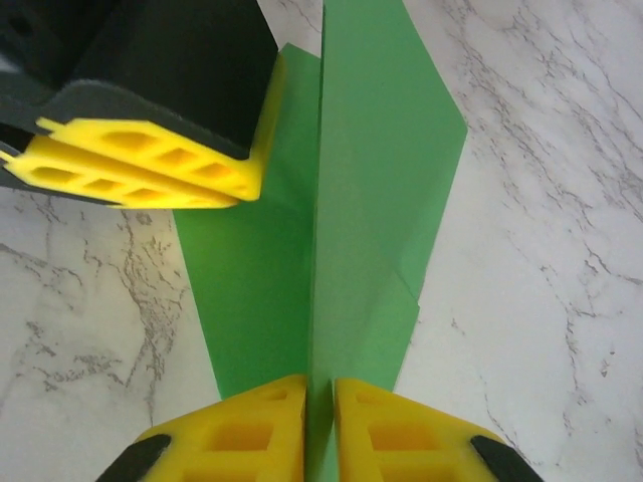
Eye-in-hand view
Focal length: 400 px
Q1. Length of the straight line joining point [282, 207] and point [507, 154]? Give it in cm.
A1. 11.6 centimetres

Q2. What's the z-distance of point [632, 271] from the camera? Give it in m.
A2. 0.171 metres

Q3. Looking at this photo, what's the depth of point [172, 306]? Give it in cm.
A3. 12.1 centimetres

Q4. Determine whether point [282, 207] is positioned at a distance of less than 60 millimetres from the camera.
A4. no

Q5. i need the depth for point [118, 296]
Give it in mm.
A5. 118 millimetres

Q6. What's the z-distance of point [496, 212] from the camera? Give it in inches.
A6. 6.6 inches

